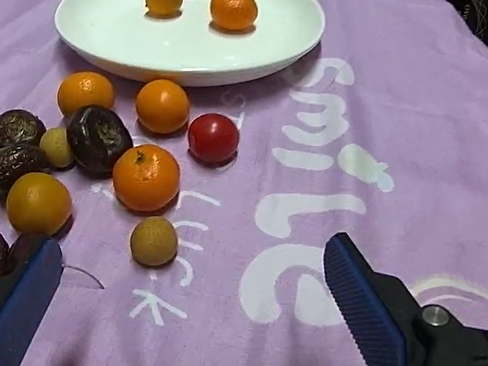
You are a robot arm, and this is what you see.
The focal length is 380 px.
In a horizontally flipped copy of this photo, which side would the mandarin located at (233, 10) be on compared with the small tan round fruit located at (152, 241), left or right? left
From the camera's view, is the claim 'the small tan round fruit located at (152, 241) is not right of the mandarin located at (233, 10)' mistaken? no
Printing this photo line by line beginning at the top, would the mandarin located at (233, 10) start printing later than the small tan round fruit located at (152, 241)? no
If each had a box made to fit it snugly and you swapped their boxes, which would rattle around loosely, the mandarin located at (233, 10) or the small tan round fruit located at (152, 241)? the small tan round fruit
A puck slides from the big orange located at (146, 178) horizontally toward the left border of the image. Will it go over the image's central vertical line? no
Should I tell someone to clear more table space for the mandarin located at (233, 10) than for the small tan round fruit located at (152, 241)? yes
